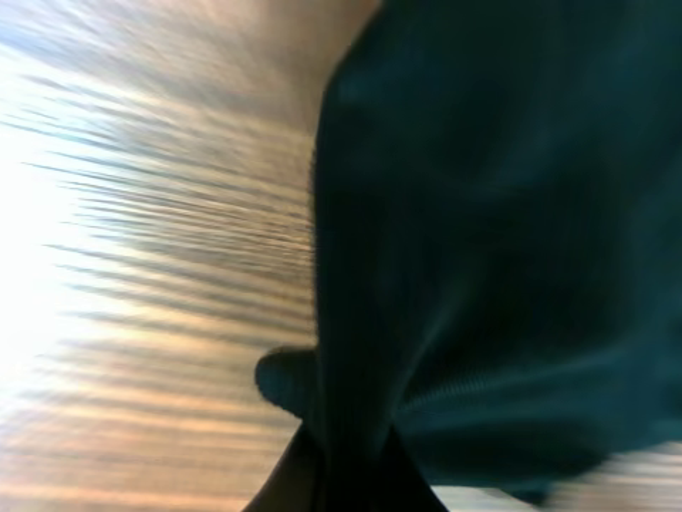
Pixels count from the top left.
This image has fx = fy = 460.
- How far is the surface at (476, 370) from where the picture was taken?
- Approx. 14.4 centimeters.
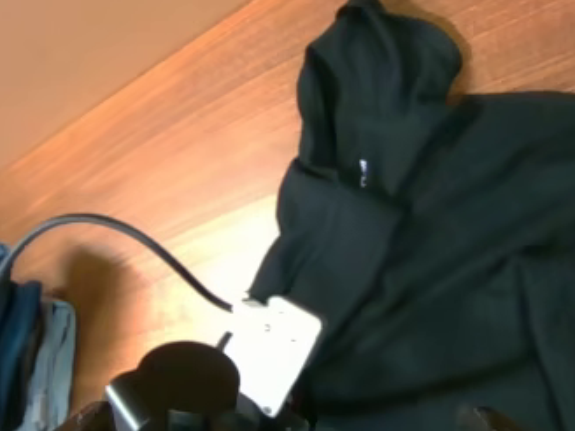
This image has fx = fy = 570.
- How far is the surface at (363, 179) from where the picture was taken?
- Approx. 49.5 centimeters.
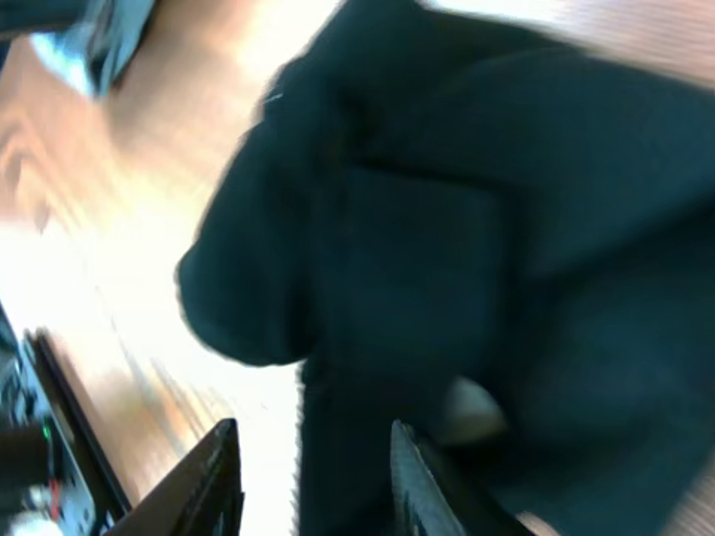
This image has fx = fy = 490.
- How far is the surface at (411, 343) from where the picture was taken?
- Approx. 20.8 centimeters.
